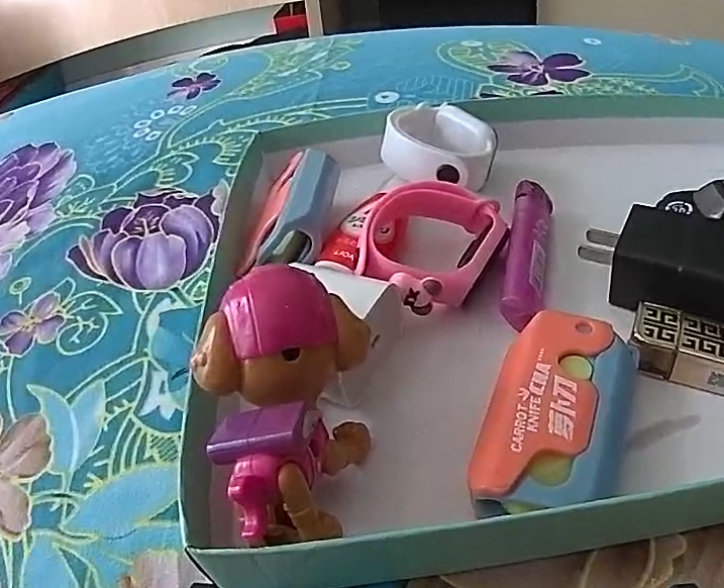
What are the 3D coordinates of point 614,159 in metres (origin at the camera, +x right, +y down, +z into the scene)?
(0.129, -0.076, 0.302)

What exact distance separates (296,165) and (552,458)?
0.178 meters

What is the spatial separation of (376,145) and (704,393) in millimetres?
203

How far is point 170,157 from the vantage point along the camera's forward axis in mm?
371

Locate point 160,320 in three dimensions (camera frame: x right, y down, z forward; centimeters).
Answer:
(-8.7, 0.9, 25.7)

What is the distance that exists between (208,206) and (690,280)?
238 millimetres

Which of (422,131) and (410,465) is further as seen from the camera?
(422,131)

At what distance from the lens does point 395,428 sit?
192mm

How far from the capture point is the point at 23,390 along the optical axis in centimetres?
23.8

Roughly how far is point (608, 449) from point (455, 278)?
83 mm

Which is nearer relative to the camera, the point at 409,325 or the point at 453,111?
the point at 409,325

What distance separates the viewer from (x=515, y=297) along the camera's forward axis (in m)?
0.209

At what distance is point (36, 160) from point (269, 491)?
0.387 m

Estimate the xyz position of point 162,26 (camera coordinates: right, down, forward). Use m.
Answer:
(-0.521, -0.706, 1.444)

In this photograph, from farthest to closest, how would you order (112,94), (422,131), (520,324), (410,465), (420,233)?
(112,94)
(422,131)
(420,233)
(520,324)
(410,465)

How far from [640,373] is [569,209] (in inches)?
3.96

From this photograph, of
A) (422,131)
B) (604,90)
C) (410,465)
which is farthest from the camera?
(604,90)

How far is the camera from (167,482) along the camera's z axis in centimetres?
19.1

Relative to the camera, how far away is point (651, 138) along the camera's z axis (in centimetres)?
31.2

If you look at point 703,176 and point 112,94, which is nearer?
point 703,176

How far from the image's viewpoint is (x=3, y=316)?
0.280 m

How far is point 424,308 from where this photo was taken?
0.729 feet

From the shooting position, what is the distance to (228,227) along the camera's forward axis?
25.5 cm
